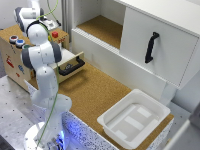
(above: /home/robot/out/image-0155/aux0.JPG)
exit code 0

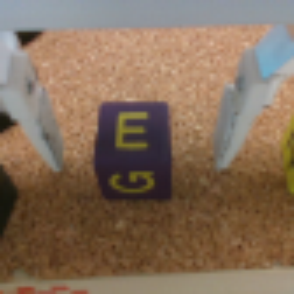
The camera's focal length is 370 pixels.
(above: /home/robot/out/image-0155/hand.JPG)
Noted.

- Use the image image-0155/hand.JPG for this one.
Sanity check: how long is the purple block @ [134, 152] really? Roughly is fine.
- Approx. 5 centimetres
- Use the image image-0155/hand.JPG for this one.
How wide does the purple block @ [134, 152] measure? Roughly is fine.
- Approx. 3 centimetres
